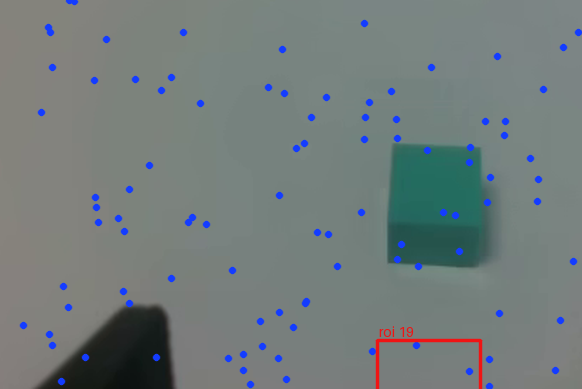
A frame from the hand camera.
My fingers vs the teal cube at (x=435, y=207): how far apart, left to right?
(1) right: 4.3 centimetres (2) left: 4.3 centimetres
(1)
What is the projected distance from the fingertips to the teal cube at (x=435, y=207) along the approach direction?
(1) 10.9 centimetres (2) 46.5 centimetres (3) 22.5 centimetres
(3)
